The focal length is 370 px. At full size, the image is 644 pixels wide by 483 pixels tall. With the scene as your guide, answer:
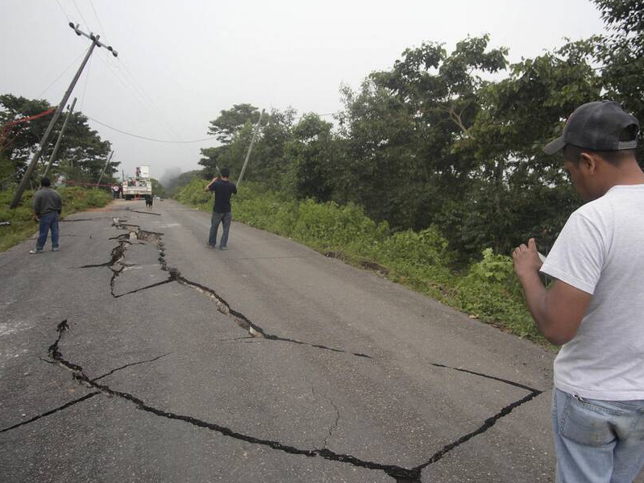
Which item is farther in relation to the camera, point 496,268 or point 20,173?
point 20,173

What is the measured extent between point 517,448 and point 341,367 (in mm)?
1530

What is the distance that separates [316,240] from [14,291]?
614 centimetres

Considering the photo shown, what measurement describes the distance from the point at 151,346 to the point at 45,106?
117 ft

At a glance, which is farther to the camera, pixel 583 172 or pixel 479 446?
pixel 479 446

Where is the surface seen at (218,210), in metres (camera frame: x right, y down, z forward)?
(-2.37, -0.72, 9.01)

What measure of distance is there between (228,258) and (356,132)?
6.36m

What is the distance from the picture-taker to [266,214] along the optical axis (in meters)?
15.4

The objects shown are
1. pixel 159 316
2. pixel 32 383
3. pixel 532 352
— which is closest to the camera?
pixel 32 383

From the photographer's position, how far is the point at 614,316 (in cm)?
109

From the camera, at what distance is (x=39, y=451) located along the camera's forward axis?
2.36m

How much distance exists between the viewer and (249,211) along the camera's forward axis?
16.5 m

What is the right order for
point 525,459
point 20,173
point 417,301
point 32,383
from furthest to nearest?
1. point 20,173
2. point 417,301
3. point 32,383
4. point 525,459

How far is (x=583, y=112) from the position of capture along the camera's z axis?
1.18 m

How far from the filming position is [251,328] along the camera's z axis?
422 cm

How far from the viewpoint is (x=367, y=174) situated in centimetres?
1227

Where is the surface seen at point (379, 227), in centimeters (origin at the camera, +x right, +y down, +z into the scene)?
(166, -39, 1038)

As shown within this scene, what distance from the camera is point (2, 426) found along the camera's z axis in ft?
8.50

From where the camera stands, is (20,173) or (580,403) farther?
(20,173)

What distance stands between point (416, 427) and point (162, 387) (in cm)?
195

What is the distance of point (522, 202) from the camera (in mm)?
8459

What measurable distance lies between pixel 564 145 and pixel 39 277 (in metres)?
7.22

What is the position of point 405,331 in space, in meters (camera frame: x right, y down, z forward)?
(0.98, 1.03, 4.21)
